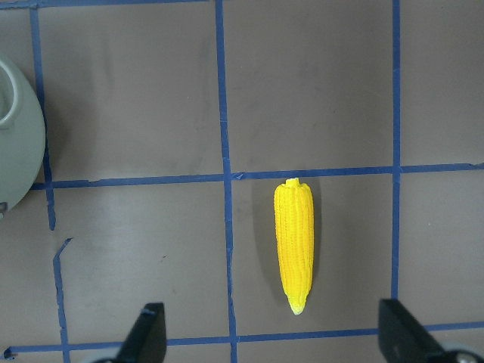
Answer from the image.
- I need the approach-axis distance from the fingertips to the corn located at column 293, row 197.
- 29.0 centimetres
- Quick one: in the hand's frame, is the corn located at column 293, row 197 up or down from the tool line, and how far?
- up 1.0 centimetres
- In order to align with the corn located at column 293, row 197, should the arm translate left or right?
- right
